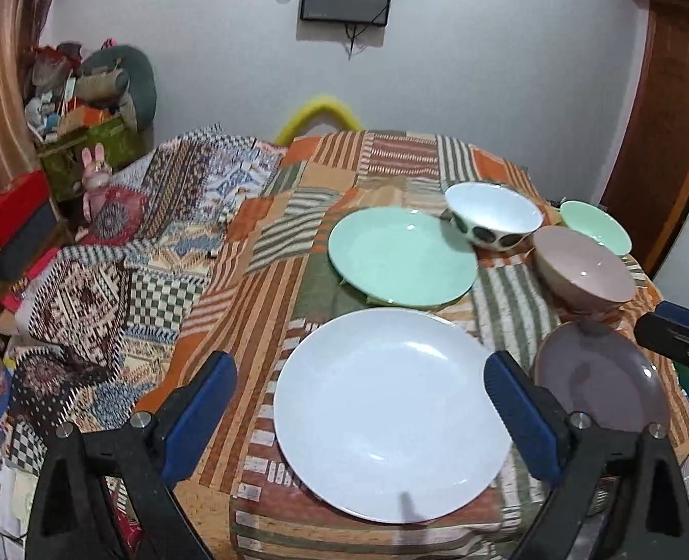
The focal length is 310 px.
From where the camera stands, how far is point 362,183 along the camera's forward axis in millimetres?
681

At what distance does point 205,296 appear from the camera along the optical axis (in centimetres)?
46.9

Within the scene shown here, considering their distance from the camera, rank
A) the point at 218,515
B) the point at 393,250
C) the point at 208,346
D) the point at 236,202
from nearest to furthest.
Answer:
1. the point at 218,515
2. the point at 208,346
3. the point at 393,250
4. the point at 236,202

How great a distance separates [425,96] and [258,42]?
0.88 metres

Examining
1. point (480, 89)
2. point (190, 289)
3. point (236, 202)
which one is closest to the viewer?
point (190, 289)

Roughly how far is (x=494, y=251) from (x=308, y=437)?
32.0 centimetres

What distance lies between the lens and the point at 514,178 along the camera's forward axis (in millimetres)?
755

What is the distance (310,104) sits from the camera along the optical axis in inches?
53.54

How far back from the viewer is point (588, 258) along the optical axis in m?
0.33

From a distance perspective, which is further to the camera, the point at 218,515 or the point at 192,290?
the point at 192,290

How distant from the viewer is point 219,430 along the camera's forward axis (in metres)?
0.24

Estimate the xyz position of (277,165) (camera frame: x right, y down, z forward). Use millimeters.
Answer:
(-178, -299, 776)

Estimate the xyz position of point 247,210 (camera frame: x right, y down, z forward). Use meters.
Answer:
(-0.192, -0.135, 0.588)

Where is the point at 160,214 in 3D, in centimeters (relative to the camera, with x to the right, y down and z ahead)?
(-47.6, -16.3, 69.5)

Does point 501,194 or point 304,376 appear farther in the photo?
point 501,194

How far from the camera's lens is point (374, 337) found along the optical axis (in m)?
0.28

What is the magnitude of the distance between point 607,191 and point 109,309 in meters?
2.79

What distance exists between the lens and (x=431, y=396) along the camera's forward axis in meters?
0.25

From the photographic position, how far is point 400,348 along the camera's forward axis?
0.919 ft

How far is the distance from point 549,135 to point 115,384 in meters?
2.29

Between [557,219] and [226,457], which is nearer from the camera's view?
[226,457]

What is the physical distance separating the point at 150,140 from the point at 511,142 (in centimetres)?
205.9

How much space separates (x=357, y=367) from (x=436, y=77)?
5.172 feet
